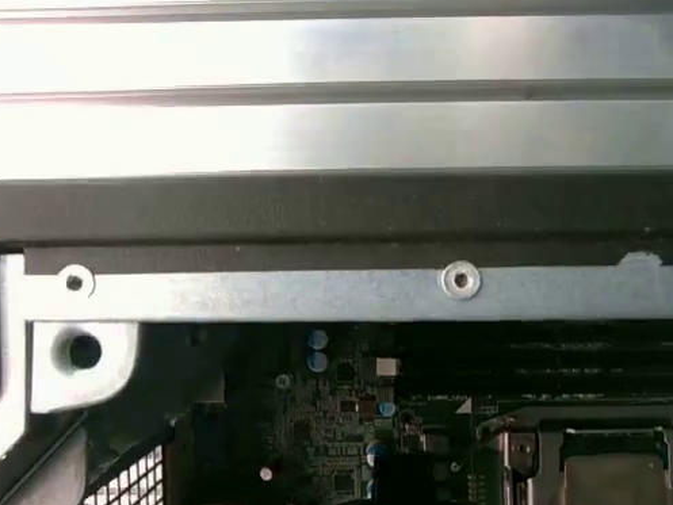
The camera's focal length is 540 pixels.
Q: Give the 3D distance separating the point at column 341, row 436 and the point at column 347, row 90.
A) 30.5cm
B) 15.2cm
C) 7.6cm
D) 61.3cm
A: B) 15.2cm
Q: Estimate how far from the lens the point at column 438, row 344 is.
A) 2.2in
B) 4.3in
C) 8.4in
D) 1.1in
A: C) 8.4in
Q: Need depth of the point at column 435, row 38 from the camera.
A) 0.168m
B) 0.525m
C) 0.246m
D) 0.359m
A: C) 0.246m
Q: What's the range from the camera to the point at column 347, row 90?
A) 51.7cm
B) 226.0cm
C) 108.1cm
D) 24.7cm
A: D) 24.7cm
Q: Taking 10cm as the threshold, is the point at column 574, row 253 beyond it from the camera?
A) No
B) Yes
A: A) No
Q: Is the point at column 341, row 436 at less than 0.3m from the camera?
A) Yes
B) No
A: A) Yes
